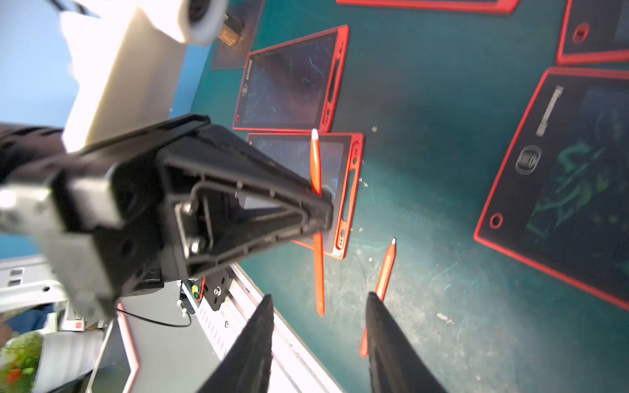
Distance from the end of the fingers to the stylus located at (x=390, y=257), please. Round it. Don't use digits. sixteen centimetres
